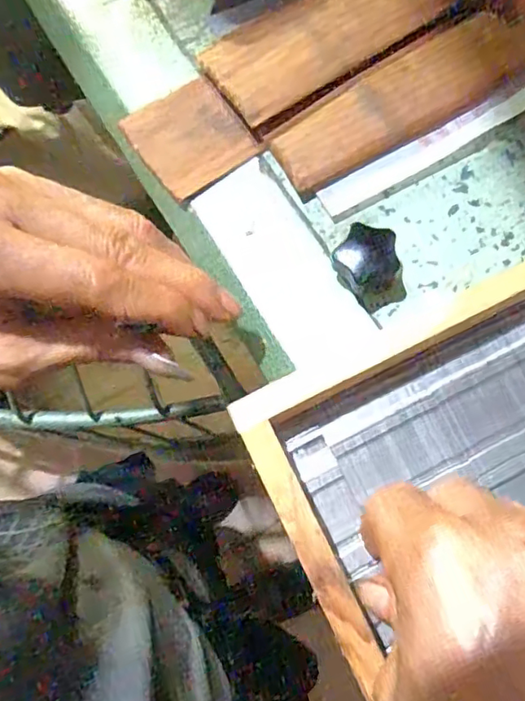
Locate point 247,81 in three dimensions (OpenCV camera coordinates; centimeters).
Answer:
(-0.5, -13.5, 28.7)

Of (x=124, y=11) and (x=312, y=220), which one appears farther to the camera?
(x=124, y=11)

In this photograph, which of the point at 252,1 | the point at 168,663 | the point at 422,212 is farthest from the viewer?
the point at 168,663

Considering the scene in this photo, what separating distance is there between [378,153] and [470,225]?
0.193ft

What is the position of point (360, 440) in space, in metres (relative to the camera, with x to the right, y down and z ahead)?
(0.044, 0.039, 0.241)

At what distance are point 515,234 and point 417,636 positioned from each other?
201 mm

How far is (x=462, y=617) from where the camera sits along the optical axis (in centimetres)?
12.9

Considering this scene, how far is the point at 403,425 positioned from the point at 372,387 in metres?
0.02

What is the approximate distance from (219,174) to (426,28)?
0.13 m

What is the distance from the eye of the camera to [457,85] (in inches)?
10.89

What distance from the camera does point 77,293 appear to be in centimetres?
20.4

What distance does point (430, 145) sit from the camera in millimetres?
274

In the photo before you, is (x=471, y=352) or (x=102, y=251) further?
(x=471, y=352)

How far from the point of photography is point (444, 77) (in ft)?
0.91

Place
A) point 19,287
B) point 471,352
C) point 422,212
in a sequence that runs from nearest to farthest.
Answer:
point 19,287 → point 471,352 → point 422,212

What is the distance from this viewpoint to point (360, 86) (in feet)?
0.92

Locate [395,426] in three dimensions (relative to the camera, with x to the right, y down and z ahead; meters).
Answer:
(0.060, 0.033, 0.242)

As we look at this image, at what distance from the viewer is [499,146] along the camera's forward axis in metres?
0.27

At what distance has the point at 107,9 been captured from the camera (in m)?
0.33

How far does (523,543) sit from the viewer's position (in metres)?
0.14

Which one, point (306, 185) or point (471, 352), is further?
point (306, 185)

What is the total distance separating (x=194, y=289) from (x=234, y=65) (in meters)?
0.14

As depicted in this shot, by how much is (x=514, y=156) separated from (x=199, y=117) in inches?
6.39
